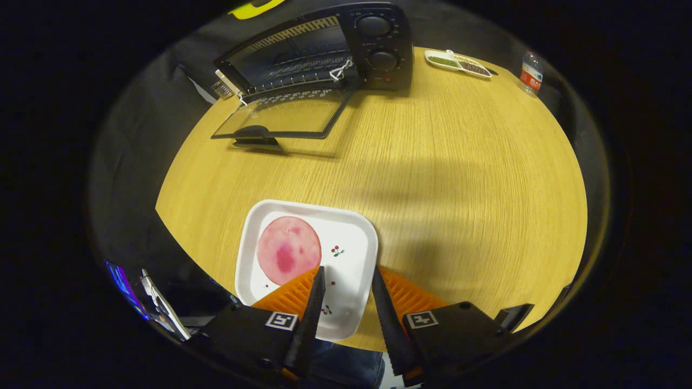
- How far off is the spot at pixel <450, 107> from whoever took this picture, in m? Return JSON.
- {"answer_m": 0.174}
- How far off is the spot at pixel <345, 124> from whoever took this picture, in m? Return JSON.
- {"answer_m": 0.208}
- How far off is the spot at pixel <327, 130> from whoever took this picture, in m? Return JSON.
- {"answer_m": 0.160}
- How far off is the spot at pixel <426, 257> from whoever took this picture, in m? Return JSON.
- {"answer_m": 0.147}
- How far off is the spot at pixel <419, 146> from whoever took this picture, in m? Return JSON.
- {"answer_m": 0.174}
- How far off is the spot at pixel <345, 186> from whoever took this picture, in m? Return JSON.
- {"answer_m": 0.188}
